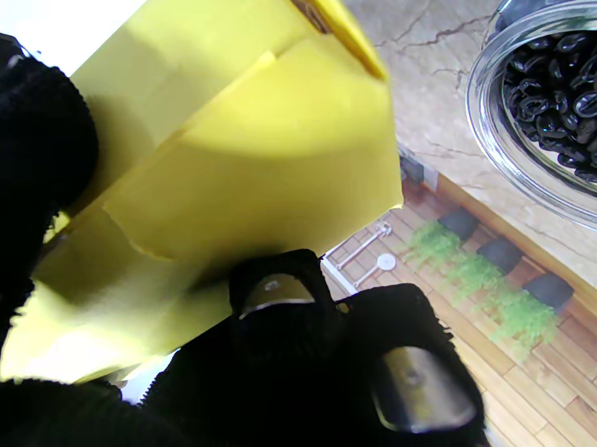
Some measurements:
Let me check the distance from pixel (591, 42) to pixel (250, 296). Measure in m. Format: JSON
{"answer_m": 0.146}

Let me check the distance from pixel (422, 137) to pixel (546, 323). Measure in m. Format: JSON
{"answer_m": 0.330}

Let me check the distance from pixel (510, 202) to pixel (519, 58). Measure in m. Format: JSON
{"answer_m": 0.344}

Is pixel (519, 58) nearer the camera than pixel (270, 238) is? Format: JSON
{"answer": false}

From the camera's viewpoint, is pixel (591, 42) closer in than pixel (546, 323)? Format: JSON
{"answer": true}

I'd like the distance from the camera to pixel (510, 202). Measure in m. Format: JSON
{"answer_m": 0.447}

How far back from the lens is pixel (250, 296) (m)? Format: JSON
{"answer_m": 0.072}

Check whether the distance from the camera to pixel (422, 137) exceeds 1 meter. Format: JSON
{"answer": false}

